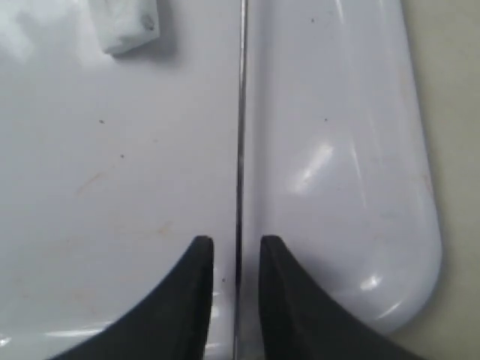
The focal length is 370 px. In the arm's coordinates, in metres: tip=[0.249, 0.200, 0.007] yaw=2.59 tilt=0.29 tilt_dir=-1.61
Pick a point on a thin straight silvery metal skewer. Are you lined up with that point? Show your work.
Thin straight silvery metal skewer: pixel (237, 333)
Spot straight below the gripper: (240, 255)
Gap right in the picture ≈ -0.001 m
Gap up in the picture ≈ -0.027 m
Picture right, in the arm's axes = (cos(yaw), sin(yaw)) = (cos(2.59), sin(2.59)) = (-0.852, 0.524)
Picture up, in the arm's axes = (-sin(yaw), cos(yaw)) = (-0.524, -0.852)
Move = gap right * picture right + gap up * picture up = -0.001 * (-0.852, 0.524) + (-0.027) * (-0.524, -0.852) = (0.015, 0.022) m
Target = tip + move = (0.249, 0.200) + (0.015, 0.022) = (0.264, 0.222) m
Length of the move = sqrt(0.015^2 + 0.022^2) = 0.027 m
Lined up (within 0.02 m)? 0.027 >= 0.02, so no
